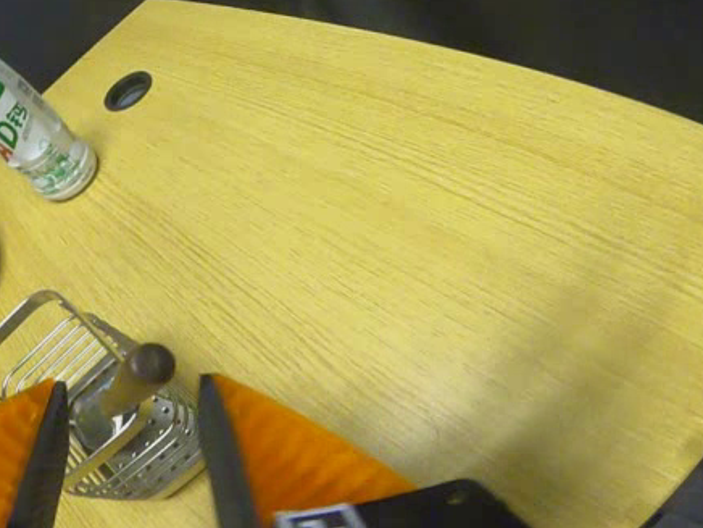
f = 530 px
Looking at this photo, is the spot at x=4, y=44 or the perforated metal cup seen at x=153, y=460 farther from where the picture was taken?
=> the spot at x=4, y=44
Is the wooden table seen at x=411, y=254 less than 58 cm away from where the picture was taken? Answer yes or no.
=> yes
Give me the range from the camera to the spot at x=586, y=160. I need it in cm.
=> 27.7 cm
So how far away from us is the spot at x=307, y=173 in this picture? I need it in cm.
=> 33.1 cm
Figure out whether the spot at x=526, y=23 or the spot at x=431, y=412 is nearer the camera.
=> the spot at x=431, y=412
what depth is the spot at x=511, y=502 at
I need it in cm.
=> 19.9 cm
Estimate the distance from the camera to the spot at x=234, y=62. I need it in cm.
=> 41.7 cm
